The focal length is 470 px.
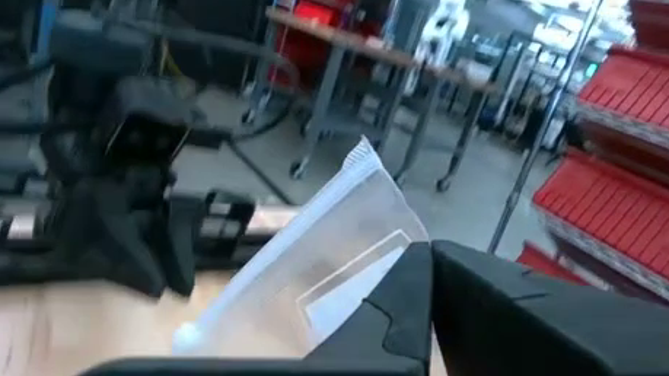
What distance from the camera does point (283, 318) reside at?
0.554ft

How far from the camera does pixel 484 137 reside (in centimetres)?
561.1

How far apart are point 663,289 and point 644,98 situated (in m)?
0.491

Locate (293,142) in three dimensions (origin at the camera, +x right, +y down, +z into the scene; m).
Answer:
(-0.325, -0.380, 3.960)

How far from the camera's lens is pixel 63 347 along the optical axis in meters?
0.446

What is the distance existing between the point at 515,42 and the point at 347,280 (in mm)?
5006

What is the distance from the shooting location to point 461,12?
10.550 feet

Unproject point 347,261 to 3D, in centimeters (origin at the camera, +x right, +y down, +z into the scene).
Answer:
(0.5, 2.4, 15.5)

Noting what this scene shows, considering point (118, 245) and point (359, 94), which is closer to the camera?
point (118, 245)

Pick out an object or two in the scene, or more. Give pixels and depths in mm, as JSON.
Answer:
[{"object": "white strip", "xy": [354, 282], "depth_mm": 153}]

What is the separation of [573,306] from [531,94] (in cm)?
538.4

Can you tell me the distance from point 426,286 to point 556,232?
139.7 cm

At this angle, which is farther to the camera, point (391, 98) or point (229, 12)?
point (229, 12)

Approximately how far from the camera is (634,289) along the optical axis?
1.157m

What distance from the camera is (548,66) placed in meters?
4.686

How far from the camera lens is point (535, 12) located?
4.605 m

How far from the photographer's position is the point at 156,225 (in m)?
0.341

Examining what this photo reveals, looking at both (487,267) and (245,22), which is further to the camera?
(245,22)
